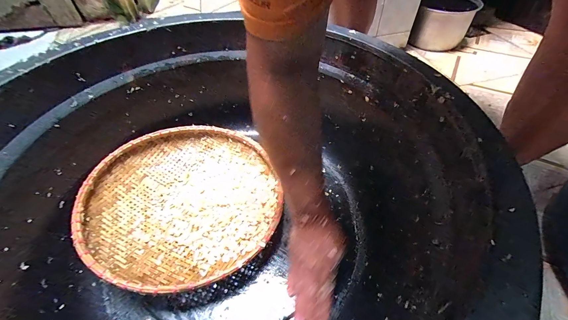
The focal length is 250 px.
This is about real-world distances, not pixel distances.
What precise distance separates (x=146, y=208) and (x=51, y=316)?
209 mm

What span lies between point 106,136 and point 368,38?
0.527 meters

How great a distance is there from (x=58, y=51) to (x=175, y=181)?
0.967 feet

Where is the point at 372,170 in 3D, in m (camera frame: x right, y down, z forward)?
(0.173, 0.020, 0.494)

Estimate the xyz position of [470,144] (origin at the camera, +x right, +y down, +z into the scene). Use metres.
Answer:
(0.220, -0.018, 0.298)

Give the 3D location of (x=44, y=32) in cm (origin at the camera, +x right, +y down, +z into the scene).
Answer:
(-86.7, -46.3, 91.4)

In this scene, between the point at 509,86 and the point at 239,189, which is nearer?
the point at 239,189

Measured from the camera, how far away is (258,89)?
0.966ft

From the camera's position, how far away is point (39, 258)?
35.5cm

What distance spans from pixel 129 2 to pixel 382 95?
1151 mm

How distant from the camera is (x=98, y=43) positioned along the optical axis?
43.8cm

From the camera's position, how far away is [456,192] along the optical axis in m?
0.295

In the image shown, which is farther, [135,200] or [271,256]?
[135,200]

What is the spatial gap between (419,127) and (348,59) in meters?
0.195

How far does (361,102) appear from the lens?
495 mm

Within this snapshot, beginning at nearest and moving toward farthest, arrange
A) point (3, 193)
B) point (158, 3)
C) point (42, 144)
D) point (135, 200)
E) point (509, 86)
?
point (3, 193) < point (42, 144) < point (135, 200) < point (509, 86) < point (158, 3)

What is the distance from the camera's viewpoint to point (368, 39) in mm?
459

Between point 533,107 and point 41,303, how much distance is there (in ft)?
2.263

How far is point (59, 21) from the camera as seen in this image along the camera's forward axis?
0.923m

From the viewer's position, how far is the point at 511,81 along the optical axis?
877mm

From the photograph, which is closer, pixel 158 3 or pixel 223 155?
pixel 223 155

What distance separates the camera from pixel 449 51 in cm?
98.4

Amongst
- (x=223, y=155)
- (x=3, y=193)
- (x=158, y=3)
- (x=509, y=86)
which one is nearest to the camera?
(x=3, y=193)
